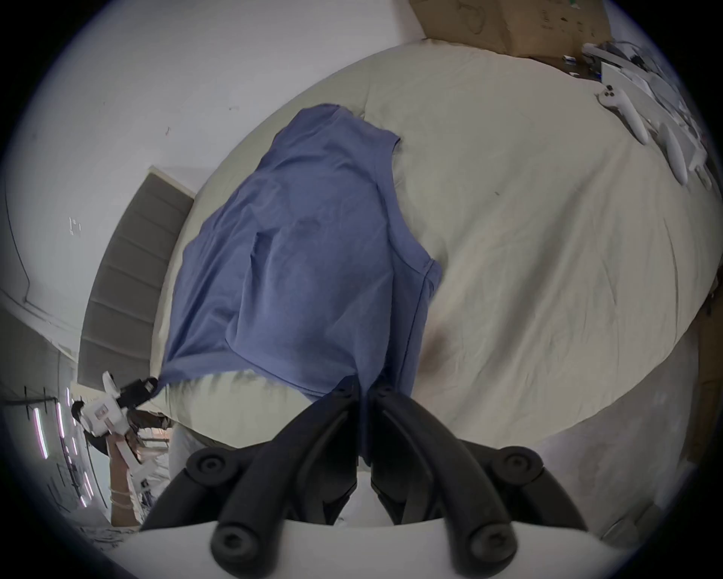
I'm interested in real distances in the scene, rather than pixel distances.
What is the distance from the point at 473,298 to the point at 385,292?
0.064m

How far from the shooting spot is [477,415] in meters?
0.112

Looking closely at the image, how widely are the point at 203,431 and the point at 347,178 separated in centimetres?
44.7

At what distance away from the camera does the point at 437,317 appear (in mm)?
148

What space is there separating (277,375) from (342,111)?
39.3cm

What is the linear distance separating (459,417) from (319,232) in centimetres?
20.3

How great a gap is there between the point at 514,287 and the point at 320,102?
65.0 centimetres

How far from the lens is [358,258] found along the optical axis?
0.181m

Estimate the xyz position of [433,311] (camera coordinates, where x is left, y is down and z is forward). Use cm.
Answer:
(-5.3, 1.6, 15.1)

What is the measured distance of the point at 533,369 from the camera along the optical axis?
0.104m

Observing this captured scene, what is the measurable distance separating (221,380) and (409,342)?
266mm

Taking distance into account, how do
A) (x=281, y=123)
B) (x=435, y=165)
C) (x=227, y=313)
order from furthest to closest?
(x=281, y=123)
(x=227, y=313)
(x=435, y=165)

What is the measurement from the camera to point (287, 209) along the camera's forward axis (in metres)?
0.257

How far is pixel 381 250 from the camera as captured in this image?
0.175 metres

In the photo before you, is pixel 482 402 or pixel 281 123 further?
pixel 281 123

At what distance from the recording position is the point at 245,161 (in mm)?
543

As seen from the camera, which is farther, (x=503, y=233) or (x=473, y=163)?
(x=473, y=163)

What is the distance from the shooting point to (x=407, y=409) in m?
0.074

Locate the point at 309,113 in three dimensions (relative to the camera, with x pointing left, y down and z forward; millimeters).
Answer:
(98, -329, 304)

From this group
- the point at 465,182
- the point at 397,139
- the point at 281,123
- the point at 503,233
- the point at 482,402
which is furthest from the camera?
the point at 281,123

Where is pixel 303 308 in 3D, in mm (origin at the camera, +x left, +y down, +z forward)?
(52, 16, 185)

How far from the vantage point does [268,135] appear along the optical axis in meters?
0.538

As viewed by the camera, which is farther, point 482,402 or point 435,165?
point 435,165
